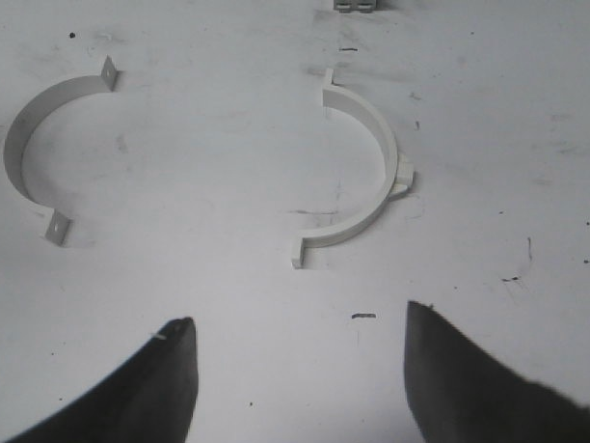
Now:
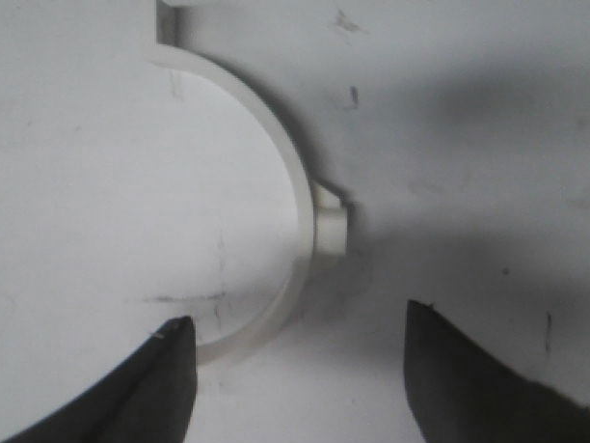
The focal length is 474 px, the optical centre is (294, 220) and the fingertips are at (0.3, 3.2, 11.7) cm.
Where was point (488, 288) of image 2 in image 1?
[491, 220]
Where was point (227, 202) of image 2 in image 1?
[345, 165]
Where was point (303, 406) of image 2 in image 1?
[379, 282]
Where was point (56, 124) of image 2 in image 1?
[262, 124]
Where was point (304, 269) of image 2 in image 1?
[386, 194]
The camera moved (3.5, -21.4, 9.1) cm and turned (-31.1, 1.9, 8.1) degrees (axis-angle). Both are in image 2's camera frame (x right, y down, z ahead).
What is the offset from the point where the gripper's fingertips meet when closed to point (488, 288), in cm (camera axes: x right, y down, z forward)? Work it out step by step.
Match in image 1: (491, 220)
Lens distortion: small
Without the rotation = (491, 220) rotated by (31.1, -1.9, -8.1) degrees = (484, -98)
Shift in y = -98 - 288 = -386 px
Pixels from centre = -98 - 220 = -318 px
Depth = (focal length · move down - pixels from centre · move ahead) / shift = (474 · (-21.4) - (-318) · 9.1) / (-386) = (-10143.6 - (-2893.8)) / (-386) = -7249.8 / (-386) = 18.8 cm
Right of the camera = (x - centre x) · depth / focal length = (488 - 294) · 18.8 / 474 = 7.7 cm
Down from the camera = (y - centre y) · depth / focal length = (288 - 220) · 18.8 / 474 = 2.7 cm
From the fingertips = (right, down, depth) - fingertips = (7.7, 2.7, 18.8) - (0.3, 3.2, 11.7) = (7.4, -0.5, 7.1) cm
If I closed now, would that point be between the fingertips? no
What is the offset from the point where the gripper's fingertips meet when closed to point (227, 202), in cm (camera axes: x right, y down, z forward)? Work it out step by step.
Match in image 1: (345, 165)
Lens distortion: small
Without the rotation = (345, 165) rotated by (31.1, -1.9, -8.1) degrees = (308, -153)
Shift in y = -153 - 202 = -355 px
Pixels from centre = -153 - 220 = -373 px
Depth = (focal length · move down - pixels from centre · move ahead) / shift = (474 · (-21.4) - (-373) · 9.1) / (-355) = (-10143.6 - (-3394.3)) / (-355) = -6749.3 / (-355) = 19.0 cm
Right of the camera = (x - centre x) · depth / focal length = (227 - 294) · 19.0 / 474 = -2.7 cm
Down from the camera = (y - centre y) · depth / focal length = (202 - 220) · 19.0 / 474 = -0.7 cm
From the fingertips = (right, down, depth) - fingertips = (-2.7, -0.7, 19.0) - (0.3, 3.2, 11.7) = (-3.0, -3.9, 7.3) cm
If I closed now, would that point be between the fingertips? no
